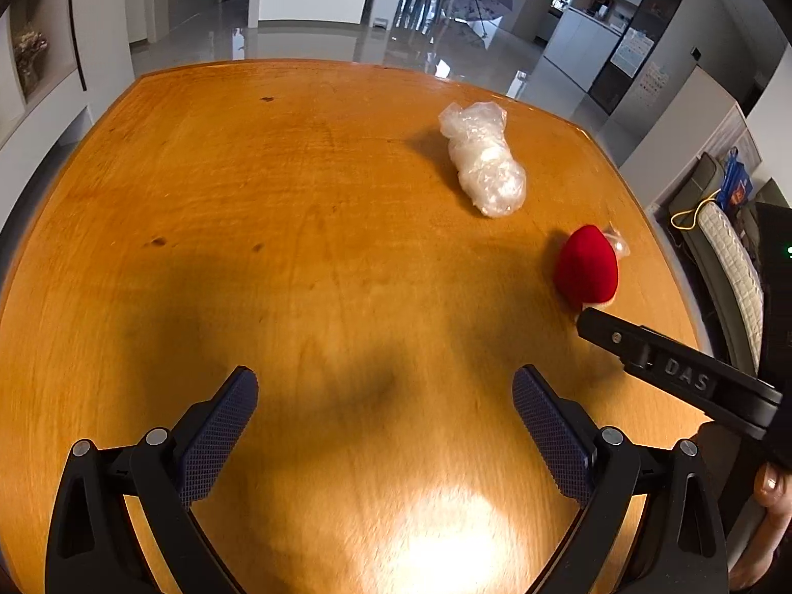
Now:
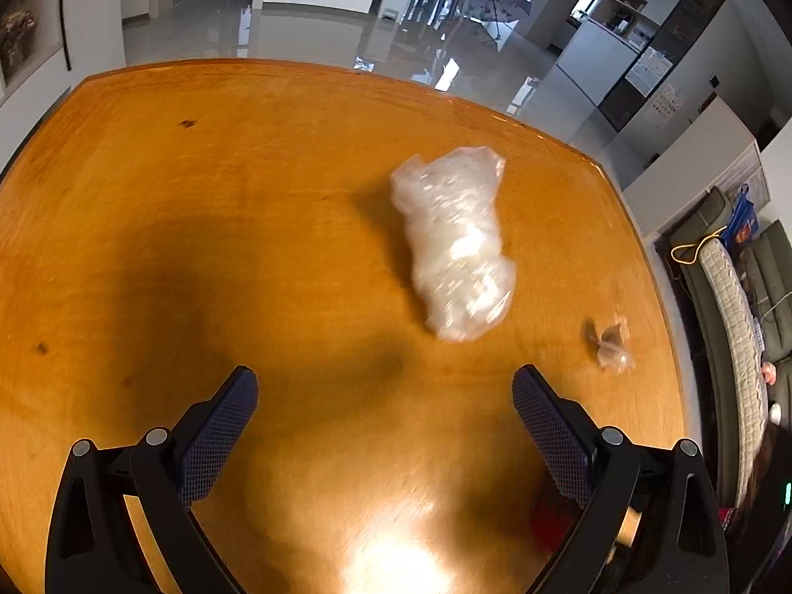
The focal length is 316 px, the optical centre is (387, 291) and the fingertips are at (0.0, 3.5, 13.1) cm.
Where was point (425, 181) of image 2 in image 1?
[460, 116]
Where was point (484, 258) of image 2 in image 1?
[503, 159]
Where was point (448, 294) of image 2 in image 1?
[484, 182]
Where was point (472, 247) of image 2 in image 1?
[495, 153]
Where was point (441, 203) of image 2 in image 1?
[472, 129]
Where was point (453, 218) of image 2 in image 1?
[480, 138]
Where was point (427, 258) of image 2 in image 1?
[467, 163]
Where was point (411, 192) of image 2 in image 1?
[453, 124]
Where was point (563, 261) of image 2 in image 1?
[560, 186]
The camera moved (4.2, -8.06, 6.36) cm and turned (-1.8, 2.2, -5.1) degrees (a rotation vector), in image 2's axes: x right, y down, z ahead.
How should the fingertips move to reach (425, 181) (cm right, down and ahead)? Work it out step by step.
In image 1: (460, 116)
Lens distortion: too large to triangulate
Depth by eye ~ 15.9 cm
Right of the camera ~ 2.0 cm
Down from the camera ~ -5.9 cm
Offset = (right, down, depth) - fingertips = (2.0, -5.9, 15.9) - (0.0, 3.5, 13.1) = (2.0, -9.4, 2.8) cm
Between the fingers? no
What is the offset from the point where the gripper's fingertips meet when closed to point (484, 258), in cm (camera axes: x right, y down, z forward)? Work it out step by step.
In image 1: (503, 159)
Lens distortion: too large to triangulate
Depth by eye ~ 15.8 cm
Right of the camera ~ 5.1 cm
Down from the camera ~ -1.8 cm
Offset = (right, down, depth) - fingertips = (5.1, -1.8, 15.8) - (0.0, 3.5, 13.1) = (5.1, -5.3, 2.7) cm
Between the fingers? no
